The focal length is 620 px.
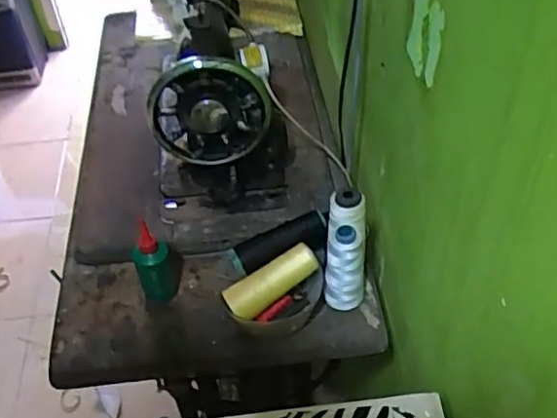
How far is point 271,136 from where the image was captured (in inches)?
31.36

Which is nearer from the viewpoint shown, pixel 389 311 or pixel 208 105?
pixel 208 105

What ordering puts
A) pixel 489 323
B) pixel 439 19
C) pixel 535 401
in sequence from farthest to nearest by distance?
pixel 439 19 → pixel 489 323 → pixel 535 401

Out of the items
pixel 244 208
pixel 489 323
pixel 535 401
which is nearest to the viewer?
pixel 535 401

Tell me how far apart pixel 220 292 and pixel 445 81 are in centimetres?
32.2

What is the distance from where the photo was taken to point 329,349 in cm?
69.2

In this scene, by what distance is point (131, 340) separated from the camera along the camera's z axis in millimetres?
685

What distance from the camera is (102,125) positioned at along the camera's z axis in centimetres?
96.2

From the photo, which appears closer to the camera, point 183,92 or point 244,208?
point 183,92

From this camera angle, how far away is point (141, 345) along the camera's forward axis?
0.68 metres

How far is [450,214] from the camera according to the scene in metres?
0.60

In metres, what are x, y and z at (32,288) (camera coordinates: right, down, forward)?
(-0.697, 0.227, 1.729)

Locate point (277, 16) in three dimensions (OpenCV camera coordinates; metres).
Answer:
(-0.003, -0.360, 1.213)

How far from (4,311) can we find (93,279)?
1089 millimetres

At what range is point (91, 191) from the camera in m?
0.88

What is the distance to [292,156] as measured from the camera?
2.923 ft

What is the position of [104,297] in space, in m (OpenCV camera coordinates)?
(-0.216, 0.110, 0.756)

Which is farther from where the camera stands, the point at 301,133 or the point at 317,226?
the point at 301,133

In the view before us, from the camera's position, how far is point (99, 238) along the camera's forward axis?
2.640 ft

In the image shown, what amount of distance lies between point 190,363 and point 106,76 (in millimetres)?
583

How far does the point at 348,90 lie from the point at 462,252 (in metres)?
0.36

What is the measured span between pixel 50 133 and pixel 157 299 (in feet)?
5.46

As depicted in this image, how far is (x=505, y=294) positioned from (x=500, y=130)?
0.12 metres
